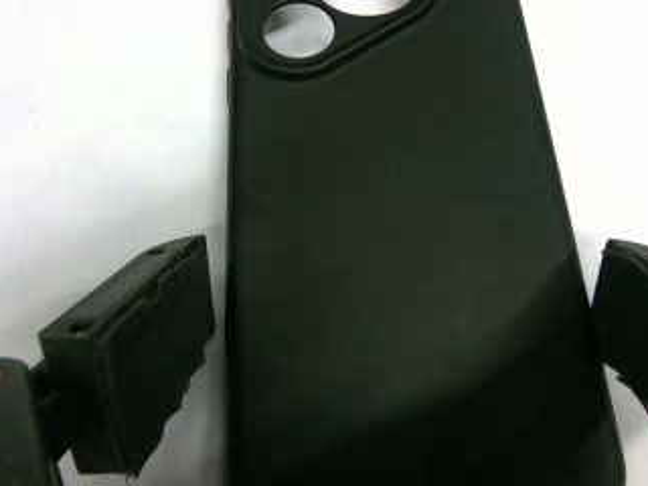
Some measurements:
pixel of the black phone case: 397,233
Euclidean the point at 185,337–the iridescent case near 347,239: not in the image
